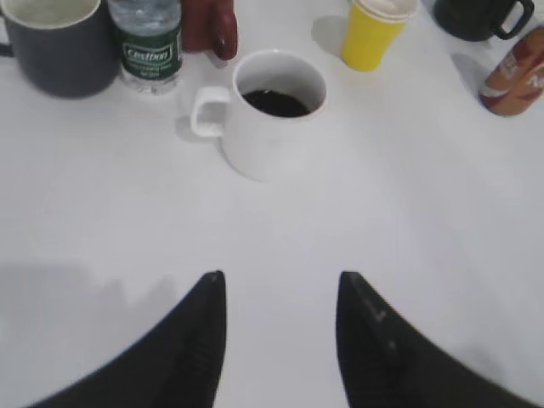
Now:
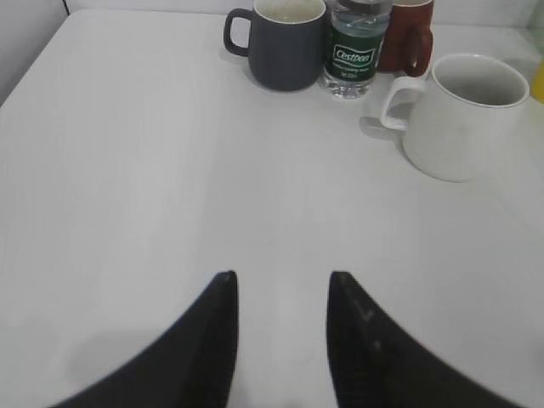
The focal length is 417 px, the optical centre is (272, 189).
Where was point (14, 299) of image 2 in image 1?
out of view
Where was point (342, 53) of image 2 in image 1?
[135, 53]
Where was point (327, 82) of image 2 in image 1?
[128, 77]
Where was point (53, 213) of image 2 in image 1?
out of view
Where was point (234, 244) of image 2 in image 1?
[47, 328]
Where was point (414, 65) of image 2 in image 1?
[223, 42]
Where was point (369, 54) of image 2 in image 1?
[166, 51]
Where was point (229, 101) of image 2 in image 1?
[6, 124]
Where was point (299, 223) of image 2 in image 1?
[122, 276]
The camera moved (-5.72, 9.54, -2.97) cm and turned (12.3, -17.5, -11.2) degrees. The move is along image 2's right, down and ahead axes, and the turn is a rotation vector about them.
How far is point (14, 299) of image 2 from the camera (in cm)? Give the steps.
In image 1: out of view, so can't triangulate
Estimated depth ≈ 30.4 cm
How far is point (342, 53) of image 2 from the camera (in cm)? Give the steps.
In image 1: (135, 53)
Lens distortion: small
Corrected for the turn = (135, 53) rotated by (-12.3, 17.5, 11.2) degrees = (288, 141)
Parallax in y = 141 − 53 = 88 px
Pixels from centre = 141 − 189 = -48 px
Depth = (focal length × move down − pixels from centre × move ahead) / parallax = (417 × 9.54 − (-48) × (-2.97)) / 88 = (3978.18 − 142.56) / 88 = 3835.62 / 88 = 43.6 cm
